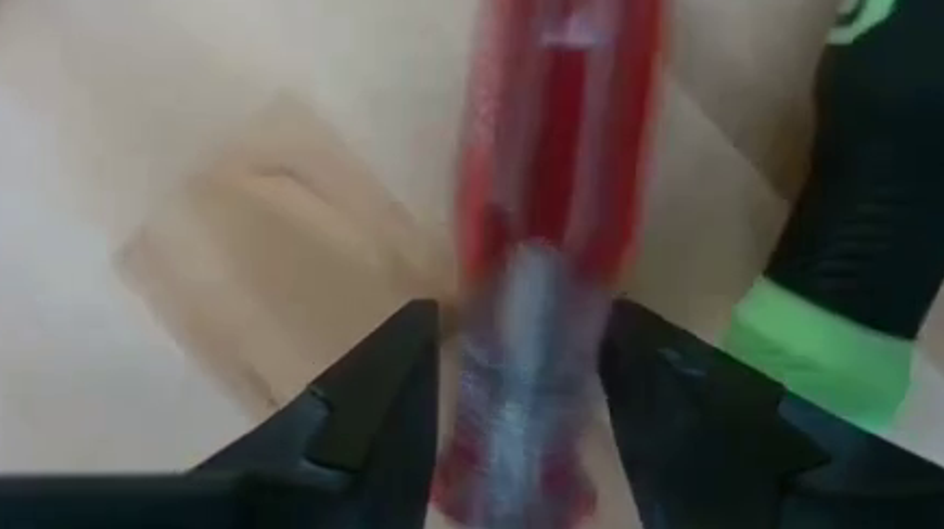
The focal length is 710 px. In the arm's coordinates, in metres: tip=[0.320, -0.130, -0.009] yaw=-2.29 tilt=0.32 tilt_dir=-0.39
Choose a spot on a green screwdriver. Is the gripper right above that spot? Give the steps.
Green screwdriver: pixel (934, 92)
Where the gripper would land: (524, 329)
Error right in the image ≈ 0.049 m
Error up in the image ≈ 0.034 m
Image right, in the arm's axes = (cos(yaw), sin(yaw)) = (cos(-2.29), sin(-2.29)) = (-0.659, -0.752)
Image up, in the arm's axes = (-sin(yaw), cos(yaw)) = (0.752, -0.659)
Move = error right * image right + error up * image up = 0.049 * (-0.659, -0.752) + 0.034 * (0.752, -0.659) = (-0.007, -0.059) m
Target = tip + move = (0.320, -0.130) + (-0.007, -0.059) = (0.313, -0.189) m
Distance to move = sqrt((-0.007)^2 + (-0.059)^2) = 0.059 m
Lined up (within 0.02 m)? 0.059 >= 0.02, so no
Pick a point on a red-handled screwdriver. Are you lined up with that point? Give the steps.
Red-handled screwdriver: pixel (552, 135)
Where the gripper would land: (524, 329)
Error right in the image ≈ 0.005 m
Error up in the image ≈ 0.029 m
Image right, in the arm's axes = (cos(yaw), sin(yaw)) = (cos(-2.29), sin(-2.29)) = (-0.659, -0.752)
Image up, in the arm's axes = (-sin(yaw), cos(yaw)) = (0.752, -0.659)
Move = error right * image right + error up * image up = 0.005 * (-0.659, -0.752) + 0.029 * (0.752, -0.659) = (0.019, -0.023) m
Target = tip + move = (0.320, -0.130) + (0.019, -0.023) = (0.339, -0.153) m
Distance to move = sqrt(0.019^2 + (-0.023)^2) = 0.030 m
Lined up (within 0.02 m)? 0.030 >= 0.02, so no
